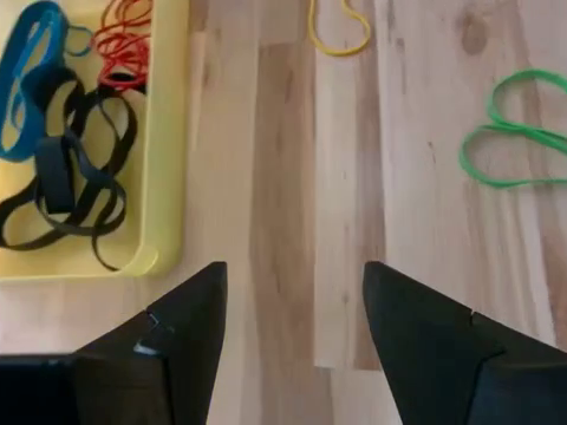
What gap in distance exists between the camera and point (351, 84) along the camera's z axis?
0.907 feet

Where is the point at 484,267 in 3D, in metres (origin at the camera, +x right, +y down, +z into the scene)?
(0.121, 0.033, 0.233)

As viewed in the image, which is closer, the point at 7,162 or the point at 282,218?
the point at 282,218

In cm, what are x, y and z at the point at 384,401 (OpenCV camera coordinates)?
(5.9, 11.1, 22.4)

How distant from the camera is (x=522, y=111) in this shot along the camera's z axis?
253mm

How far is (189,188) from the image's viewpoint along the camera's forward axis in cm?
27.5

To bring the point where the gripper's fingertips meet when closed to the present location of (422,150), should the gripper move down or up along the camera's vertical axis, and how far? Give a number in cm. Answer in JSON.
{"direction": "up", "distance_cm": 6.1}

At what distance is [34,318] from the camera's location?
0.880 ft

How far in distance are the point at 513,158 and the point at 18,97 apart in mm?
371

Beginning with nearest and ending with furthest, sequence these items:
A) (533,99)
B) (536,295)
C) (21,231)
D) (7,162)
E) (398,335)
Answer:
(398,335) → (536,295) → (533,99) → (21,231) → (7,162)

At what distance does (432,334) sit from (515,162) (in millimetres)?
217

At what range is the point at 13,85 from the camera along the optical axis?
1.009 ft

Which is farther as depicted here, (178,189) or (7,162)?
(7,162)

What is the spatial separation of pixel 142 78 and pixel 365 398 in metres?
0.270

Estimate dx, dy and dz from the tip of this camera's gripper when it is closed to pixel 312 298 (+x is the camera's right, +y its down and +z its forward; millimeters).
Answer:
(12, 35, 134)

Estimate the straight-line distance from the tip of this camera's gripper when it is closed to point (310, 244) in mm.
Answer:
143

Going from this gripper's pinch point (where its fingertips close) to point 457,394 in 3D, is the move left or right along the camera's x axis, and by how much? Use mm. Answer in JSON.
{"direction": "right", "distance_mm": 24}

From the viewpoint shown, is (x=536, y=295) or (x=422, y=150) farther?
(x=422, y=150)

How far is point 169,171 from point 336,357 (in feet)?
0.519

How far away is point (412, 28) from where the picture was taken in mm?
280

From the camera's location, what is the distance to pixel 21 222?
0.281 metres

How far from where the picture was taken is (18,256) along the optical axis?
0.905 ft

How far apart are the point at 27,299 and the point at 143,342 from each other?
27.3 centimetres

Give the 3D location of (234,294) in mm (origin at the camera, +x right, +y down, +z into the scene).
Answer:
(-33, 54, 252)

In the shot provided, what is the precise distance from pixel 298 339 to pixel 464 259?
0.113m

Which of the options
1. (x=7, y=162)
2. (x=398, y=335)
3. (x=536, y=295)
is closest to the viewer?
(x=398, y=335)

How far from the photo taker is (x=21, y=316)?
27.0cm
